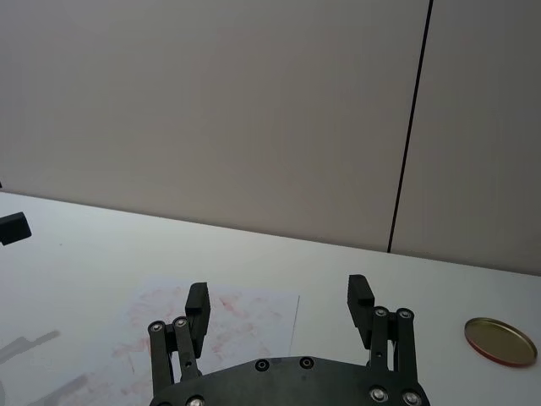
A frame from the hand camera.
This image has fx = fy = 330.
What's the depth of the spot at pixel column 401, row 43 in this frame? A rough figure will do. -> About 41 cm
I'd like to know the distance between the spot at pixel column 441, row 55 and the spot at pixel column 401, row 43. A rough figure will do. -> About 5 cm
Depth comparison between the spot at pixel column 70, row 153 and the spot at pixel column 488, row 80: which is farther? -> The spot at pixel column 70, row 153
